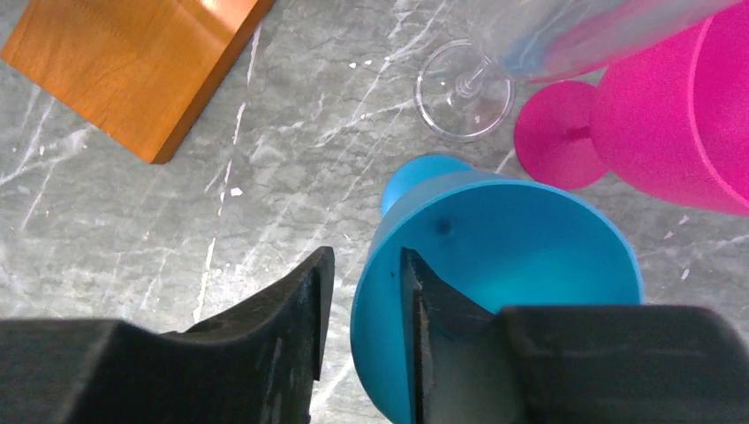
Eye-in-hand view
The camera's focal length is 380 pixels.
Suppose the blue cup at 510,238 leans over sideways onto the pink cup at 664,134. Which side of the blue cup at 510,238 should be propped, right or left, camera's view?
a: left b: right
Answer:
b
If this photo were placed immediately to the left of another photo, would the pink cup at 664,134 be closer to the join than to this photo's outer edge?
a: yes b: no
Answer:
a
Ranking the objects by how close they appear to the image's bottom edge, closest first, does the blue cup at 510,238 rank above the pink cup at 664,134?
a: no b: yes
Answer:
b
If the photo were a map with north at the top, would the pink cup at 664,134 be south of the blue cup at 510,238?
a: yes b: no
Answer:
b
